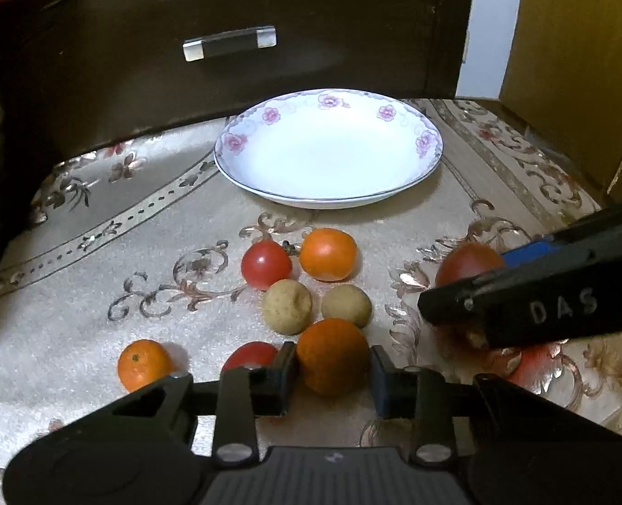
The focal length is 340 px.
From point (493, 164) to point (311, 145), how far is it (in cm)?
17.2

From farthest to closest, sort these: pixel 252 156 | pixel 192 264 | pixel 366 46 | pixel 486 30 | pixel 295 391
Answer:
pixel 486 30 > pixel 366 46 > pixel 252 156 > pixel 192 264 > pixel 295 391

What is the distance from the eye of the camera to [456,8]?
0.29 meters

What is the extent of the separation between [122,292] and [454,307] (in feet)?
0.65

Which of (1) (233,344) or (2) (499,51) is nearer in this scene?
(1) (233,344)

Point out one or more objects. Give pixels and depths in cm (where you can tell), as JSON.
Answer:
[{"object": "yellow-brown cabinet", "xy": [604, 71]}, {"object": "white flowered plate", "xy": [258, 185]}, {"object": "orange", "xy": [333, 356], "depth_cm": 13.3}, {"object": "red tomato", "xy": [251, 356]}]

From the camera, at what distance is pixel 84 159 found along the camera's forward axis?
313mm

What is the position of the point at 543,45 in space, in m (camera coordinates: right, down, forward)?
(0.563, -0.534, 0.577)

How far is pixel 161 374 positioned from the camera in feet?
0.48

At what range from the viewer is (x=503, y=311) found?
87mm

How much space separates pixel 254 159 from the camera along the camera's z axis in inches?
10.80

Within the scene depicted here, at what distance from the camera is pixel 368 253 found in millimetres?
215

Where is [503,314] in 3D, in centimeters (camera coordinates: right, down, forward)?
(5.6, 1.8, 8.7)

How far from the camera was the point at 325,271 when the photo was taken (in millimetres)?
189

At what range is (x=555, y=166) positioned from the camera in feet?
0.92

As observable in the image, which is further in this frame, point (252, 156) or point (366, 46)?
point (366, 46)

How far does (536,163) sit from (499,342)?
0.932ft

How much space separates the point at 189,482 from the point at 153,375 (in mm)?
110
